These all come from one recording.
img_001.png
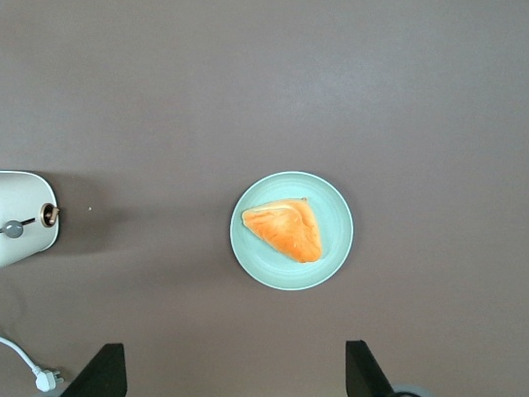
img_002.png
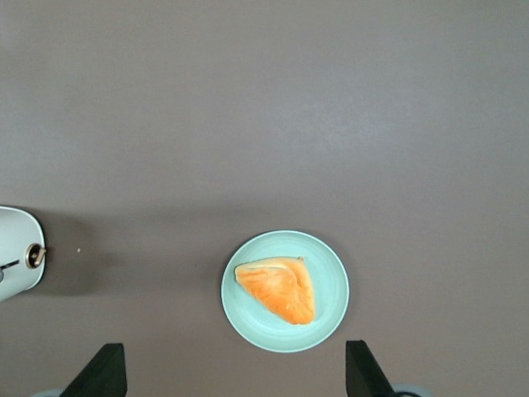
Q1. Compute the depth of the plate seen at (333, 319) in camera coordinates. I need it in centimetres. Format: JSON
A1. {"answer_cm": 59.0}

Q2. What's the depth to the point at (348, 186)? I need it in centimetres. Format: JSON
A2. {"answer_cm": 58.4}

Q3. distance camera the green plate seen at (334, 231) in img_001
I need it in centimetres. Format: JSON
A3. {"answer_cm": 61.7}

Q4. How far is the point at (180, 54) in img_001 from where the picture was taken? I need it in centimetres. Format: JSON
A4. {"answer_cm": 59.0}

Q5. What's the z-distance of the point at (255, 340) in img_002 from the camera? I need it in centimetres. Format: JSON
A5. {"answer_cm": 59.6}

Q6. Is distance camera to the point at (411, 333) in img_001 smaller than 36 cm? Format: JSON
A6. {"answer": false}

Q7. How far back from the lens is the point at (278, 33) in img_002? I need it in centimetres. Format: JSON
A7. {"answer_cm": 56.6}

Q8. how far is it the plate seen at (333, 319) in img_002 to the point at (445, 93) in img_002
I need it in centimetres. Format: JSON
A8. {"answer_cm": 38.7}

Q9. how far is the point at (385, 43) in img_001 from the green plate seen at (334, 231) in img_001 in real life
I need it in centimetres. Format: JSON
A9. {"answer_cm": 30.5}

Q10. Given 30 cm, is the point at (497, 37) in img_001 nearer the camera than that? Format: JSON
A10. {"answer": false}

